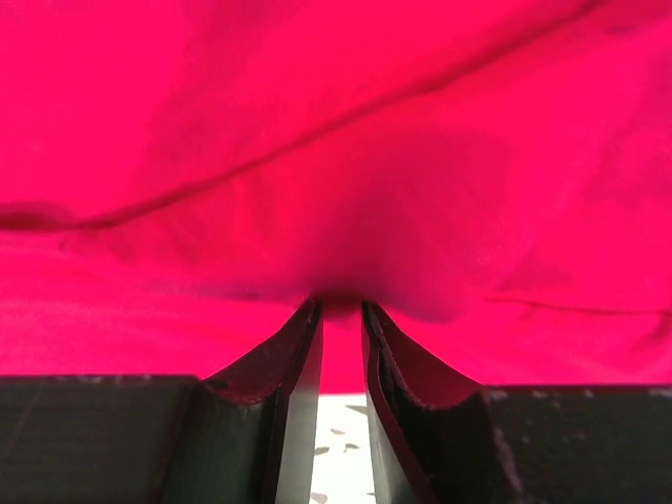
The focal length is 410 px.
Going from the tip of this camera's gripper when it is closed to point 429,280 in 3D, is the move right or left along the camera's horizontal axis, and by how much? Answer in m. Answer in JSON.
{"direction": "right", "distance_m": 0.031}

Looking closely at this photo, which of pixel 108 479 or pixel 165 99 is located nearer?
pixel 108 479

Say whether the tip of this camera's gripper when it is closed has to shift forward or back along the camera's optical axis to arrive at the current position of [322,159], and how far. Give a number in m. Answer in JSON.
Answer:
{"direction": "back", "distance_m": 0.030}

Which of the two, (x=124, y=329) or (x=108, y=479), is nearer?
(x=108, y=479)

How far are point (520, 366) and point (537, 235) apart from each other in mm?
70

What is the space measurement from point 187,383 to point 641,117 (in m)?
0.130

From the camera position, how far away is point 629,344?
0.532 ft

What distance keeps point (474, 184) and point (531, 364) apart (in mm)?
95

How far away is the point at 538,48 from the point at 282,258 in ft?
0.304

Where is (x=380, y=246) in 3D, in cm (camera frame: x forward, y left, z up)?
(13.6, -1.2, 0.4)

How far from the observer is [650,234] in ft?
0.448

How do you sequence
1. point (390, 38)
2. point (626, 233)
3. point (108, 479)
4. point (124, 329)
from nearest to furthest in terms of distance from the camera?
point (108, 479) → point (390, 38) → point (626, 233) → point (124, 329)

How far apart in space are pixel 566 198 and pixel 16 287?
19.1cm

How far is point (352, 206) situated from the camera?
0.418 ft

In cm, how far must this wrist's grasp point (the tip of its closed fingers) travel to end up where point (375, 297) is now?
1.3

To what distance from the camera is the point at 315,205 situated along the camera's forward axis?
12.7cm

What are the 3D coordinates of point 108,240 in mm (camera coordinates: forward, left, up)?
(135, 78, 6)

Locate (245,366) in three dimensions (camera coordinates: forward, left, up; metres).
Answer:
(0.085, 0.020, -0.022)

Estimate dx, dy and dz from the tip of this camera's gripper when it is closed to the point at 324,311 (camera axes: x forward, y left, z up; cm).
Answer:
(0.5, 0.6, -0.2)

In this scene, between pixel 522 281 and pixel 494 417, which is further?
pixel 522 281

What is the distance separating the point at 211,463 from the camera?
37mm

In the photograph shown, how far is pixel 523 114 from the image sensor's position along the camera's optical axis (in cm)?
10.9

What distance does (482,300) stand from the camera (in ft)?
0.499

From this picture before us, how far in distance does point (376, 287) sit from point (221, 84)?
0.081m

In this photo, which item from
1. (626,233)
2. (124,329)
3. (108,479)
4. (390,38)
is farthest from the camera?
(124,329)

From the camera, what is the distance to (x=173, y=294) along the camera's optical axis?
0.153 metres

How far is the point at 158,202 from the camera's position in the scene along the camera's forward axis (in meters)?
0.130
